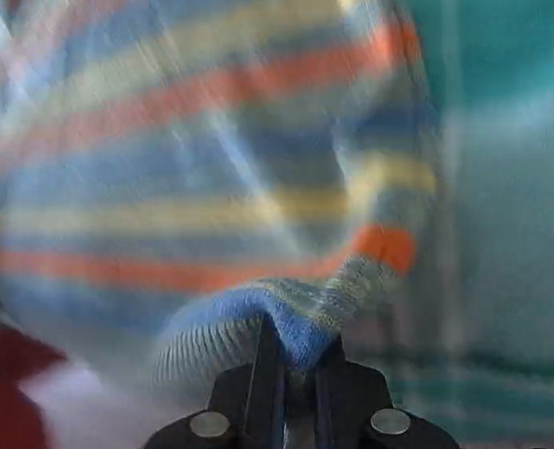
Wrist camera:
Q1. Tell me the distance from the viewpoint to point [328, 181].
A1. It's 6.5 inches away.

Q2. What's the distance from my viewpoint to point [48, 255]?
A2. Approximately 10.2 inches.

Q3. Point [306, 290] and point [66, 137]: which one is nearer to the camera?
A3. Closer: point [306, 290]

Q4. In three-dimensional space, how far apart are point [58, 75] and point [66, 137]?
A4. About 1.8 inches, straight-line.

Q5. Which is nearest the camera out of point [283, 180] and point [58, 75]?
A5. Going with point [283, 180].

Q6. Could you tell me how far apart point [306, 290] and point [328, 181] really are?
A6. I get 2.0 inches.

